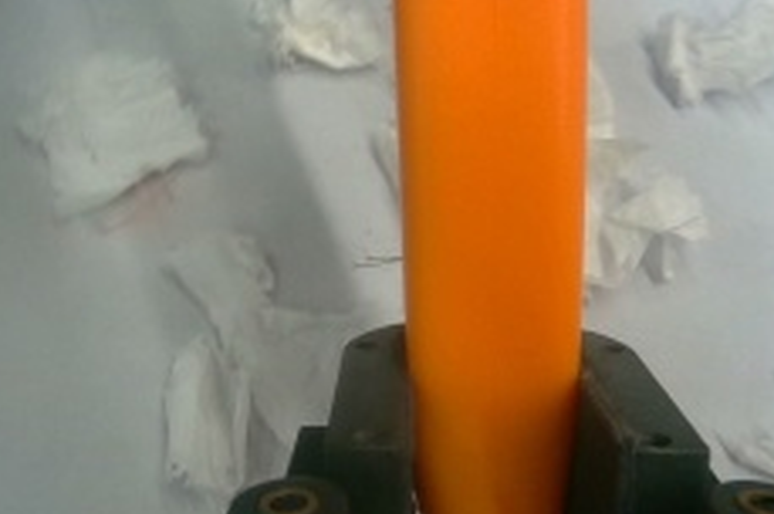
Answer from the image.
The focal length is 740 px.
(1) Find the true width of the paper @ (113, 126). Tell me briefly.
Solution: Looks like 1.7 inches.
